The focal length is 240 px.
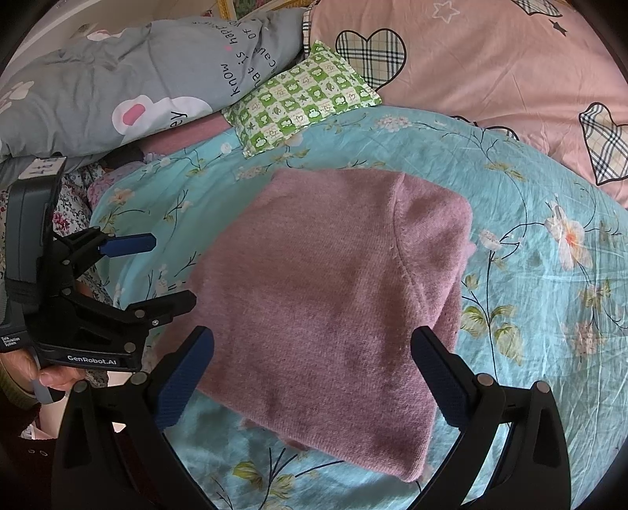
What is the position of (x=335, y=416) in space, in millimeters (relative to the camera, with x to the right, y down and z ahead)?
(14, 89, 114)

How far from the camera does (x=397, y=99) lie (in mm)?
442

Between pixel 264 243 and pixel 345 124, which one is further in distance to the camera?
pixel 345 124

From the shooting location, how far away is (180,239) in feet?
1.018

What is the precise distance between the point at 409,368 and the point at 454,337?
48 mm

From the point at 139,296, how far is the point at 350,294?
0.841 feet

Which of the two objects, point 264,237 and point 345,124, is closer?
point 264,237

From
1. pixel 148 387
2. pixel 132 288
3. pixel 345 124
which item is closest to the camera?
pixel 148 387

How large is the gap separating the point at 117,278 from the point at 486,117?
0.696m

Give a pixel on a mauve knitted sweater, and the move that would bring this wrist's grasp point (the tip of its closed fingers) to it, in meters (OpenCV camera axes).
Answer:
[330, 297], offset (0.012, -0.011, 0.026)

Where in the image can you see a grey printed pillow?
[117,86]

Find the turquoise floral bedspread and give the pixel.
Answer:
[550, 274]

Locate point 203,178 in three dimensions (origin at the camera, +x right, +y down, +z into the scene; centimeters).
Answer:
(-21.3, -15.9, 42.5)

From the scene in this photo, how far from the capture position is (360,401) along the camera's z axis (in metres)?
0.115

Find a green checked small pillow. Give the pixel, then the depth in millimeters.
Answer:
(302, 102), 464 millimeters

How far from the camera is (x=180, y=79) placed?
331 mm

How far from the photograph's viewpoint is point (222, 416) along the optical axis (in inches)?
5.91

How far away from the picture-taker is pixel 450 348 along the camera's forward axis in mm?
130

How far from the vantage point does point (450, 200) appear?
19.5 centimetres

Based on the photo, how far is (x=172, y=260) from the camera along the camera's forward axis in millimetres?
275

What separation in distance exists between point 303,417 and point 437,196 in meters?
0.214
